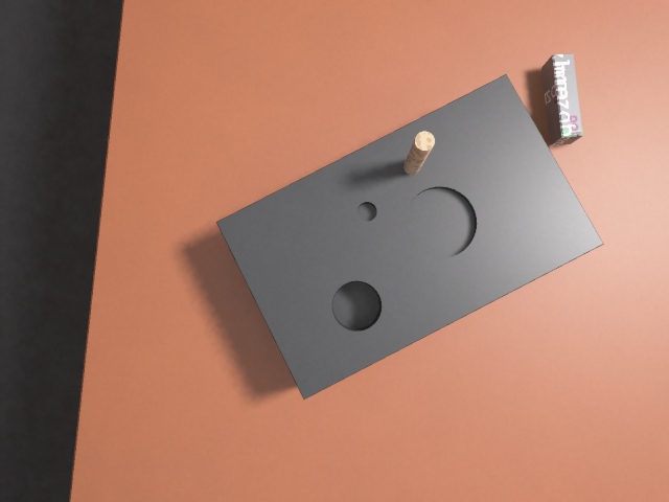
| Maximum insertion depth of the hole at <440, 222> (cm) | 0.4 cm |
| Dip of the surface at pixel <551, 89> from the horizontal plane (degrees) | 89 degrees |
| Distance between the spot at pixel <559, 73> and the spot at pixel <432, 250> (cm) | 14.3 cm |
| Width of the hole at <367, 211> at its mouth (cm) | 1.1 cm |
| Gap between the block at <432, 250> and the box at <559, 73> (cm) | 2.6 cm |
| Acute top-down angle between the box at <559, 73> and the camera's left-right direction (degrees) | 86 degrees |
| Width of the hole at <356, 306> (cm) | 2.7 cm |
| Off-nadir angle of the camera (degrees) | 5 degrees |
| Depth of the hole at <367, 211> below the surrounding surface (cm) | 0.5 cm |
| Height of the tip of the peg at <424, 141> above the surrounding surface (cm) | 4.4 cm |
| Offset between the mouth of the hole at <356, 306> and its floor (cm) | 2.1 cm |
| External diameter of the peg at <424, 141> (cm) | 0.9 cm |
